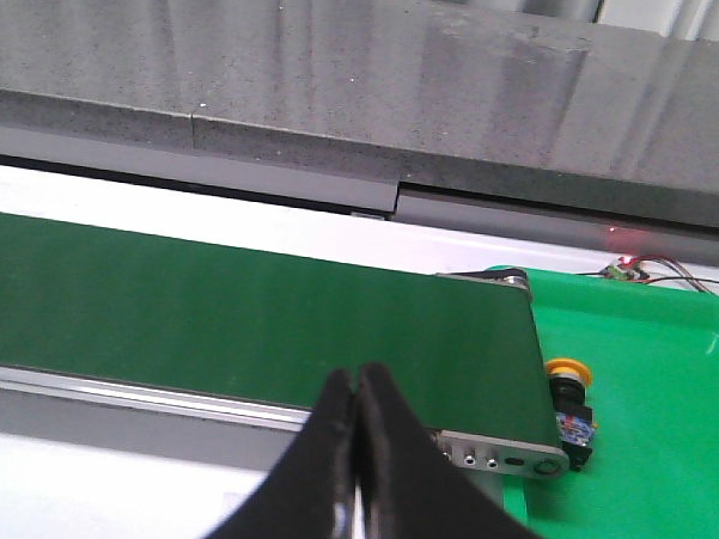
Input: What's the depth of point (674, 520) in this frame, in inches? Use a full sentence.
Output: The camera is separated from point (674, 520) by 16.0 inches.
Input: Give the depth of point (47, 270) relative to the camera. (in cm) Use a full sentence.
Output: Relative to the camera, point (47, 270) sits at a depth of 42.9 centimetres.
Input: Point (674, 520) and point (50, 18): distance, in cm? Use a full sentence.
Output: The direct distance between point (674, 520) and point (50, 18) works out to 86.7 centimetres.
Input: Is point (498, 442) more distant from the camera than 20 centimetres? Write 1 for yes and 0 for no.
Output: 1
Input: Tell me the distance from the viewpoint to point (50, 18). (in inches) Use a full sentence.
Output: Along the camera's viewing axis, point (50, 18) is 30.0 inches out.
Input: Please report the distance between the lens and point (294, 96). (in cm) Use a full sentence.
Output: Point (294, 96) lies at roughly 66.2 centimetres from the camera.
